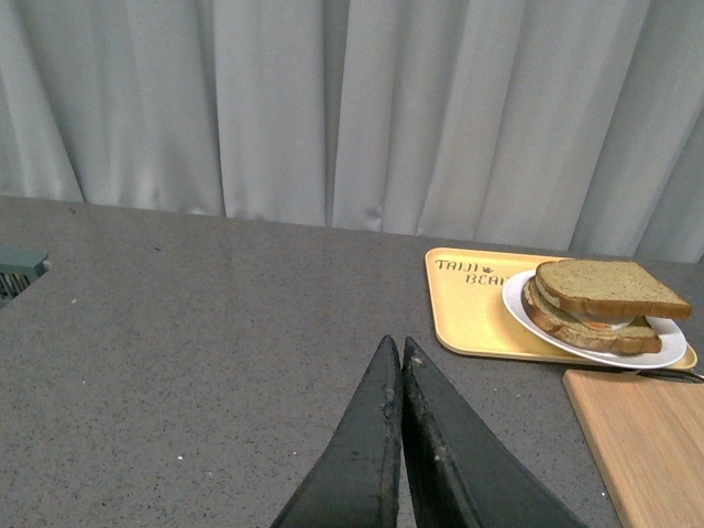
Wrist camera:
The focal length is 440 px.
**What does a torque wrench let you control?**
How tightly a fastener is turned

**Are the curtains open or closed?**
The curtains are closed.

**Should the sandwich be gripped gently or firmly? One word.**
Gently

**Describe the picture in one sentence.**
A gripper points over a speckled dark grey table with a sandwich on a white plate, a yellow tray and a wooden board at the right, and a pale grey curtain behind.

**Depth estimate for the spot at pixel (363, 209), please. Give it in mm.**
727

